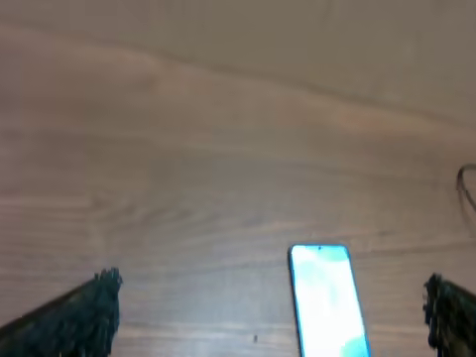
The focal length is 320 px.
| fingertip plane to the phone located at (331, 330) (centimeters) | 16 |
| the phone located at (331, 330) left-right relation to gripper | right |
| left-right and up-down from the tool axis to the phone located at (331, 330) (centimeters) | right 6 / down 21 |
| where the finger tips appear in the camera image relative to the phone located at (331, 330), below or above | above |
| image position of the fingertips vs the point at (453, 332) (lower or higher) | higher |
